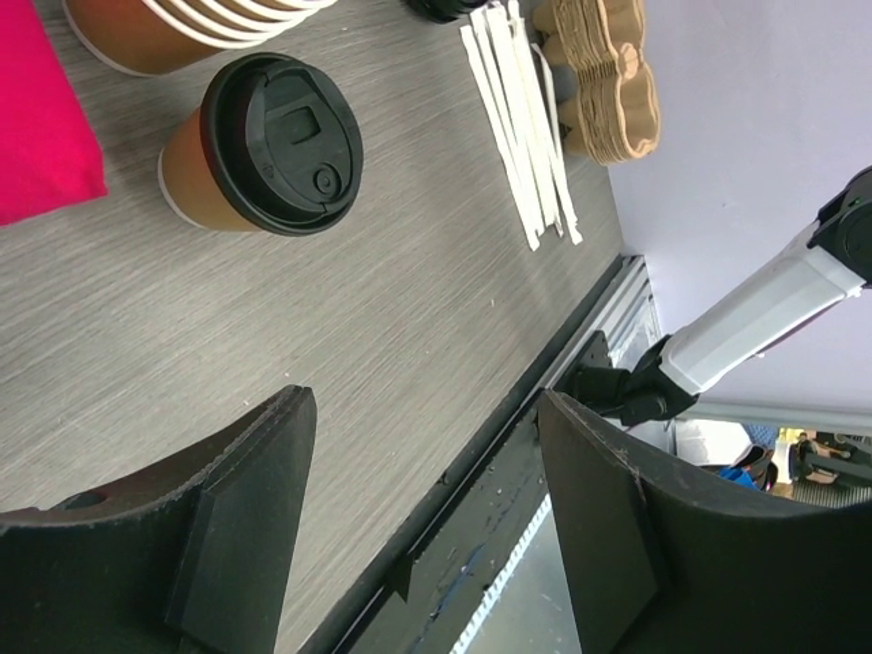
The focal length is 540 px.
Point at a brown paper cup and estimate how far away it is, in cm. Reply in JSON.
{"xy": [126, 34], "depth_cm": 24.7}
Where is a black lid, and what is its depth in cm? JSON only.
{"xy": [282, 146], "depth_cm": 25.0}
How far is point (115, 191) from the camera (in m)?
0.288
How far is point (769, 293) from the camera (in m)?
0.469
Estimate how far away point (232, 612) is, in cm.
8.7
